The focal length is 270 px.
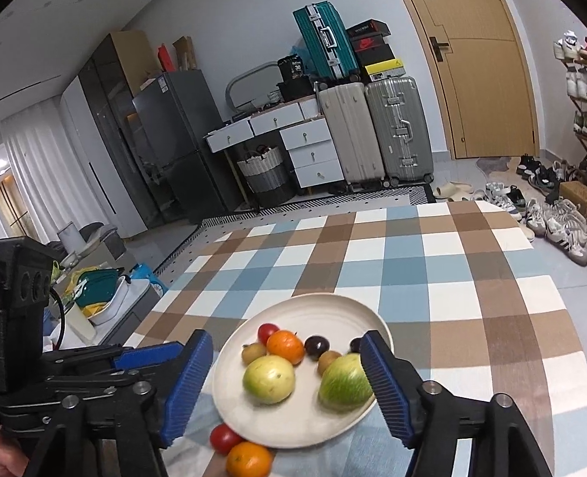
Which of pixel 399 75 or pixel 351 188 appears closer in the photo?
pixel 399 75

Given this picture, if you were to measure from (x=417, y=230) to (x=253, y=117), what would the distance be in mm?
1957

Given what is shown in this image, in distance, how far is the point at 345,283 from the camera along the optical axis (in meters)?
0.421

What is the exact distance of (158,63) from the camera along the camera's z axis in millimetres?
2360

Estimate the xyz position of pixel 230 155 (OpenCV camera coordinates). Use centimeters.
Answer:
(-60.3, -82.5, 247.4)

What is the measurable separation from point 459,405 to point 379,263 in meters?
0.383

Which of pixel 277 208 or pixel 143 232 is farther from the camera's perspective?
pixel 143 232

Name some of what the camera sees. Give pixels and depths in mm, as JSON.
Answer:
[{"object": "white plate", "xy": [318, 300], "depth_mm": 373}]

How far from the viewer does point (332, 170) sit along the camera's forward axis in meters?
2.141

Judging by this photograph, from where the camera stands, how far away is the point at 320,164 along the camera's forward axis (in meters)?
2.152

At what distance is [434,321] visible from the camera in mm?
292

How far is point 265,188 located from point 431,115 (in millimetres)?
1700

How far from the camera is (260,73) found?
87.27 inches

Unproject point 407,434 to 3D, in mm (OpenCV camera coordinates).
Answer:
(36, 59, 61)

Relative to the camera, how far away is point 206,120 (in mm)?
2421

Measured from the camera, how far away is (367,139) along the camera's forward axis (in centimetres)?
189.3

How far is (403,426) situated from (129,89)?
3.363 meters

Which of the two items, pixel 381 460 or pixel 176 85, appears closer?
pixel 381 460
